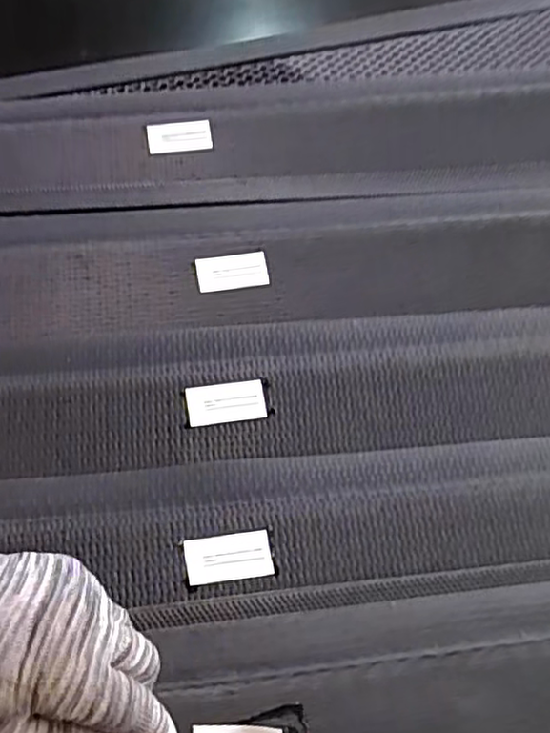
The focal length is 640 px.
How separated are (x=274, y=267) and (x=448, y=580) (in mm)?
240

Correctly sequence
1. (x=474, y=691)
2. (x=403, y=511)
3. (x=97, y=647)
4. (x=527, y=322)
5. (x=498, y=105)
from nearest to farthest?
(x=97, y=647) → (x=474, y=691) → (x=403, y=511) → (x=527, y=322) → (x=498, y=105)

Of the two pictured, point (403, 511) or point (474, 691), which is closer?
point (474, 691)

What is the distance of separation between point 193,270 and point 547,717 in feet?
1.138

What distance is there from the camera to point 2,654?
0.250 metres

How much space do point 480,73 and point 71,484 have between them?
449mm

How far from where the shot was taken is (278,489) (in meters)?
0.392

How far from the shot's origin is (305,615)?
351mm

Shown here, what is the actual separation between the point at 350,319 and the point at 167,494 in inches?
6.84

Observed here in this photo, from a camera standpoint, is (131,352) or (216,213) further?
(216,213)

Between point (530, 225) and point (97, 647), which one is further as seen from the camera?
point (530, 225)

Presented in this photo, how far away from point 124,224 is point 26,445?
0.589ft

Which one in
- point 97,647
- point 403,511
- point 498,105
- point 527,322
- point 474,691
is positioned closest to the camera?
point 97,647

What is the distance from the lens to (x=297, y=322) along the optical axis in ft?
1.482

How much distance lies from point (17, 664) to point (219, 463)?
0.177 m

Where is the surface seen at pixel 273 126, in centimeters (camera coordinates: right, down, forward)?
(-0.4, -18.9, 52.3)

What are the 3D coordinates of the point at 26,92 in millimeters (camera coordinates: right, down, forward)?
(-203, -219, 516)

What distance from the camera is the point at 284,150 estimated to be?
0.511m

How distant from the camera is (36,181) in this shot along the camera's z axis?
0.484 m

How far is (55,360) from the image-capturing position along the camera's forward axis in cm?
41.6

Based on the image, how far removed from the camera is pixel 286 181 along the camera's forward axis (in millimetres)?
500

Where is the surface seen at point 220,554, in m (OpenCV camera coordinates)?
(-0.033, 0.111, 0.370)

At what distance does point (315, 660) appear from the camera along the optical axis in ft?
1.121
